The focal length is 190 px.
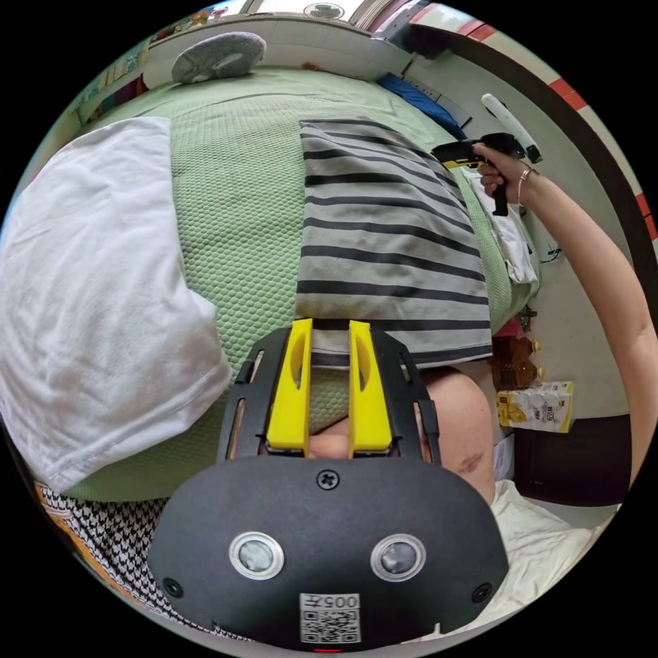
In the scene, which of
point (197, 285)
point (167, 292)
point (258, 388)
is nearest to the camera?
point (258, 388)

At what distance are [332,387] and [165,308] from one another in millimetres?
162

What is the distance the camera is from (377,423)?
0.227ft

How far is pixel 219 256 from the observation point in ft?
0.595

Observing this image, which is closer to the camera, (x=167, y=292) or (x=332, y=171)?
(x=167, y=292)

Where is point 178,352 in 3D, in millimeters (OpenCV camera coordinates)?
(-105, 13, 106)

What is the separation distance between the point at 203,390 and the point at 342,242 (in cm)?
19.3

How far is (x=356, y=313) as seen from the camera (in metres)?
0.191

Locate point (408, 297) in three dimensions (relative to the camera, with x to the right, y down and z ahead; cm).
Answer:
(8.7, -4.1, 20.8)

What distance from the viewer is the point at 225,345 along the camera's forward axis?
17.5 cm

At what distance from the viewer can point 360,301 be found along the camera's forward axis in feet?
0.625

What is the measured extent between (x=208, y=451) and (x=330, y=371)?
16.7cm

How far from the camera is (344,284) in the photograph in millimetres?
188

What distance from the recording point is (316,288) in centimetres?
18.0

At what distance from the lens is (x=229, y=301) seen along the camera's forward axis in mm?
180

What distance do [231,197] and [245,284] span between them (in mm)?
127

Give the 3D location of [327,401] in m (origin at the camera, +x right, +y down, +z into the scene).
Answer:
(-0.004, 0.070, 0.189)

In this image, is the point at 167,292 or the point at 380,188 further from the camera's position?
the point at 380,188

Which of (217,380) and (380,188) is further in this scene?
(380,188)

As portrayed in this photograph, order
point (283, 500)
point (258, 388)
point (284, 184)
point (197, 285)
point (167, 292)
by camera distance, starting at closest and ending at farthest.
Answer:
point (283, 500) → point (258, 388) → point (167, 292) → point (197, 285) → point (284, 184)

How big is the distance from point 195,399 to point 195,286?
0.121 metres

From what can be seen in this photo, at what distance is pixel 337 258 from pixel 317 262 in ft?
0.076

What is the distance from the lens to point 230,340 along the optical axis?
177 mm
